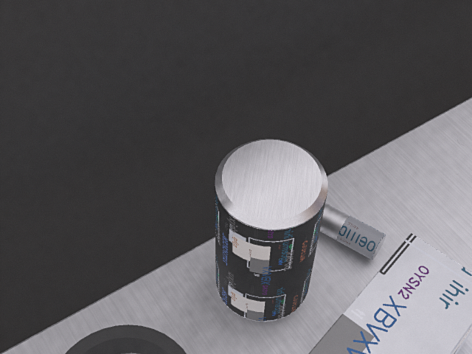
Input: depth from camera for the can at (267, 227)
Output: Approximately 0.407 meters.
Input: depth from camera for the battery at (351, 231)
Output: Approximately 0.525 meters.
Input: depth from camera for pixel (330, 350)
Output: Approximately 0.413 meters.
